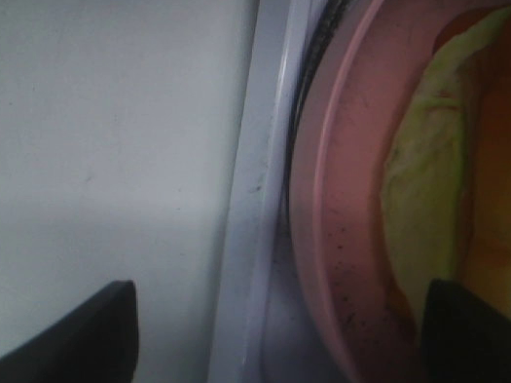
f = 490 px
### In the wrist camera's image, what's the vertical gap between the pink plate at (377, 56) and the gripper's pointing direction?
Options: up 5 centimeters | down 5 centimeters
up 5 centimeters

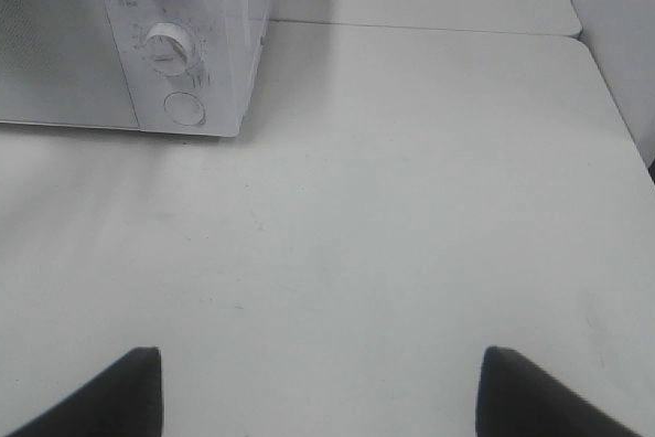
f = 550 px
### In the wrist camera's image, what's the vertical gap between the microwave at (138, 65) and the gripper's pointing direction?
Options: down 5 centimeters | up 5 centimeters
up 5 centimeters

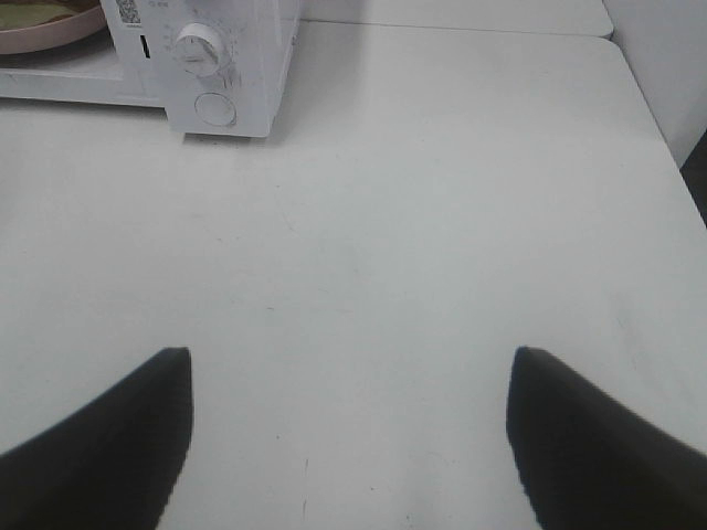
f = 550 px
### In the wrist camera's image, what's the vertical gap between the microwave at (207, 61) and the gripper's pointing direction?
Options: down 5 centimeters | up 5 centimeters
up 5 centimeters

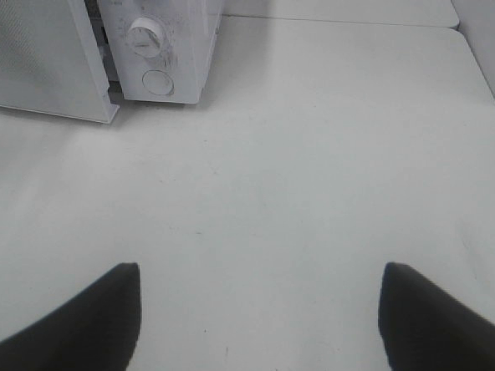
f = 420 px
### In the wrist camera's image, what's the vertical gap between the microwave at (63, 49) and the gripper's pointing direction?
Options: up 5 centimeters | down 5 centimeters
up 5 centimeters

